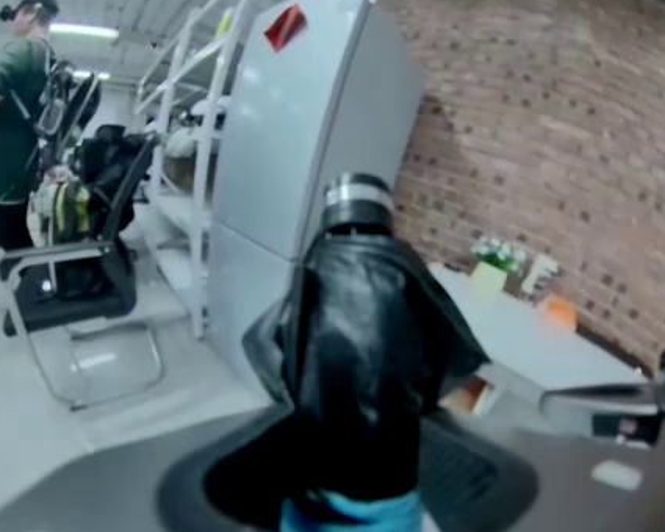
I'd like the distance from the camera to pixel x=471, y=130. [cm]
81.5 centimeters.
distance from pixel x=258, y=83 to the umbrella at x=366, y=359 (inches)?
35.6 inches.
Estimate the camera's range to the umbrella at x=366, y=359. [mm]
76 millimeters.
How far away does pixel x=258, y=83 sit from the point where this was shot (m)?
0.670 meters.
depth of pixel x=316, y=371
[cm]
8.1 centimeters.
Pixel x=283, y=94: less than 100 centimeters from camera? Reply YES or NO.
YES.
